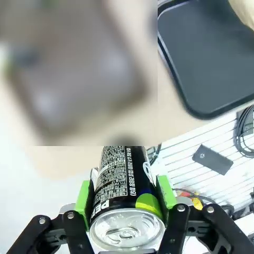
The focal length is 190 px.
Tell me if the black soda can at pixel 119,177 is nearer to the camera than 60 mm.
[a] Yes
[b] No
[b]
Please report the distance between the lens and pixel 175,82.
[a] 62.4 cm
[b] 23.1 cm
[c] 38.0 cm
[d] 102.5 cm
[c]
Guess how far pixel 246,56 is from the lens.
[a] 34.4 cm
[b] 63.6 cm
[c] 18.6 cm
[a]
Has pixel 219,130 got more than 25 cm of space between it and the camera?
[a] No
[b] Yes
[b]
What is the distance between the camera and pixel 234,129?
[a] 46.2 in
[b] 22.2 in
[b]
